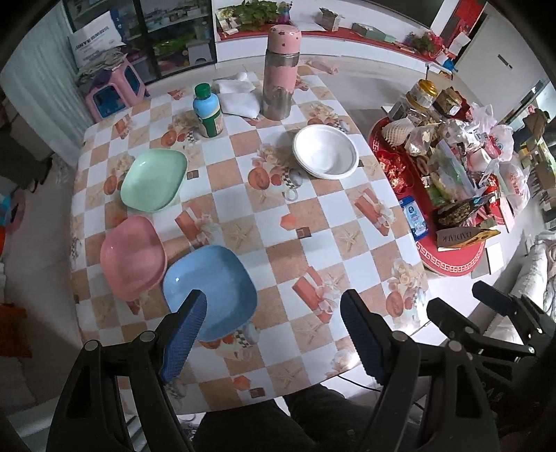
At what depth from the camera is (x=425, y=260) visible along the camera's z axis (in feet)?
1.905

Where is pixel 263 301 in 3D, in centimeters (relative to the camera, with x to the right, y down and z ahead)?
(-1.5, 10.5, 33.7)

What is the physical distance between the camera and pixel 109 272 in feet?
1.009

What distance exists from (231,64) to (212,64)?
14.7cm

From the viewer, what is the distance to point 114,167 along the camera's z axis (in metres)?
0.378

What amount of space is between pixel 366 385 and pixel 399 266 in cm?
79.0

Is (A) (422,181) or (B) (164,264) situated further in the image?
(A) (422,181)

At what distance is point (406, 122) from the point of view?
1.902ft

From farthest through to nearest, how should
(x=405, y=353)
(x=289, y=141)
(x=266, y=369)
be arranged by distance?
(x=289, y=141) → (x=266, y=369) → (x=405, y=353)

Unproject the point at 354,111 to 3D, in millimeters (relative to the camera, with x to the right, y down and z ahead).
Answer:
(553, -849, 1191)

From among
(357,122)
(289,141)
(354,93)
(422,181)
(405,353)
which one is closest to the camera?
(405,353)

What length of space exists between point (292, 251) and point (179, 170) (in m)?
0.271

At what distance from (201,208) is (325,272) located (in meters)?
0.247

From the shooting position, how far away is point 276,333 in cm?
32.5

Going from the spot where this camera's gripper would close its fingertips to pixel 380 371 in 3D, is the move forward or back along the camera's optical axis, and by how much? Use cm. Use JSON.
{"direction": "back", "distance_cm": 6.8}

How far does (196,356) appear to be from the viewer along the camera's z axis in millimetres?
302

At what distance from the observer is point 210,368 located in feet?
0.979

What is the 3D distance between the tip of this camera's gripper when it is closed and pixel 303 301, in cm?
22.9

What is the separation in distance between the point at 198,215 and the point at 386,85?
6.692 ft

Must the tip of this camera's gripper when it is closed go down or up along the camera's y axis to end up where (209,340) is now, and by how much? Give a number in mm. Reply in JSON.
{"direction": "down", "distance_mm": 123}

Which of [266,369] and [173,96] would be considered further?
[173,96]

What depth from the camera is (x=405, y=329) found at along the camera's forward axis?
0.331m

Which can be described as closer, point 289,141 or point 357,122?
point 289,141

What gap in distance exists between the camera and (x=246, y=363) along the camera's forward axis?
30.7 centimetres

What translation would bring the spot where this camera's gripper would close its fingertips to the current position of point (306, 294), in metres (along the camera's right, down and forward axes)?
(0.057, 0.061, 0.215)

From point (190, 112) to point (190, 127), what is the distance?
57 mm

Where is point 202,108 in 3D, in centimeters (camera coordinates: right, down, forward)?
(-13.2, -23.8, 32.9)
